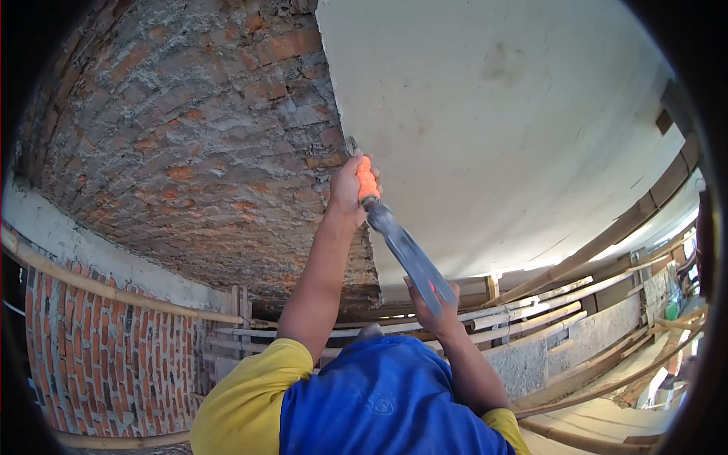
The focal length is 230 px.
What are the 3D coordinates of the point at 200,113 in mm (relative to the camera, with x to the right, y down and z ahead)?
(-306, -255, 321)

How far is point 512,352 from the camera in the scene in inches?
46.04

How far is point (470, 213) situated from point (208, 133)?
2.491 ft

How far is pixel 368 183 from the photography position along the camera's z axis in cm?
33.1

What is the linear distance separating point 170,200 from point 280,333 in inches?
24.22

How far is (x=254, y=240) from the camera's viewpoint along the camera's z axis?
918mm

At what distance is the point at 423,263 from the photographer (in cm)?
19.7

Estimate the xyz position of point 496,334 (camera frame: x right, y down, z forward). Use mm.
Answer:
(943, 612, 1308)

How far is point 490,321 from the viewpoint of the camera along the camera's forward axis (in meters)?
1.287

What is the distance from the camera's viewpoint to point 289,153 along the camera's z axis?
18.48 inches

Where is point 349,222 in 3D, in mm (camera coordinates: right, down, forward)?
(-14, -32, 340)

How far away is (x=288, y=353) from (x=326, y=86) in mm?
403

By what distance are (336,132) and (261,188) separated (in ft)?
0.942

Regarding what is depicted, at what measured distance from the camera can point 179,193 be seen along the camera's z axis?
54.9 cm

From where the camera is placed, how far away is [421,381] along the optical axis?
32.1 centimetres

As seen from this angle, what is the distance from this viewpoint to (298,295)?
13.69 inches

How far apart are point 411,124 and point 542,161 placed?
38.2 centimetres
